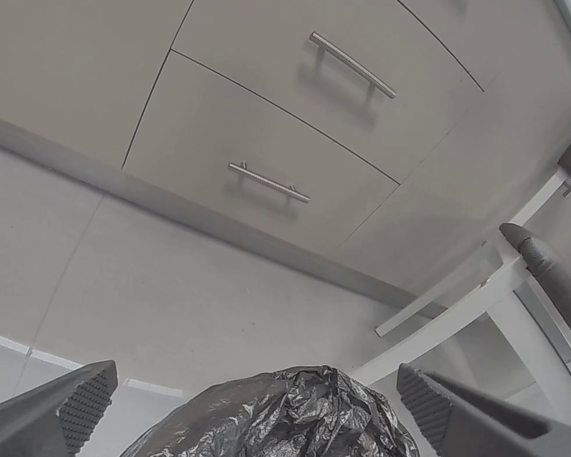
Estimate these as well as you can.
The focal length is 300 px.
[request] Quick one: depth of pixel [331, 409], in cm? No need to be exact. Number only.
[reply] 22
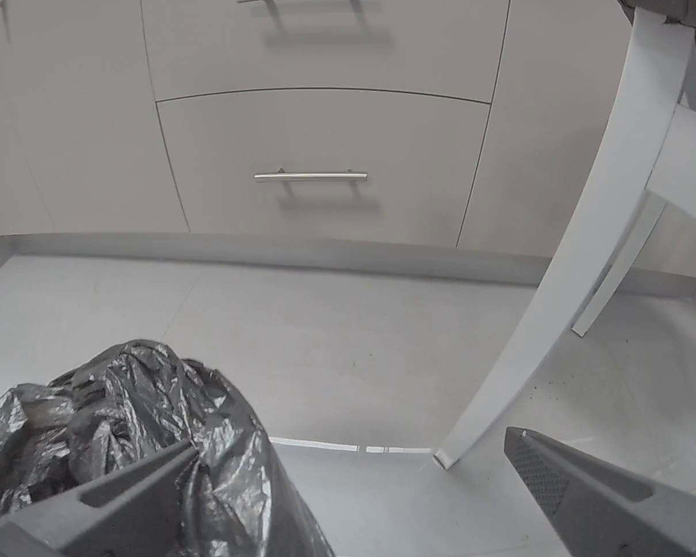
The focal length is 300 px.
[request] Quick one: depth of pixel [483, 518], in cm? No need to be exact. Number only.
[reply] 26
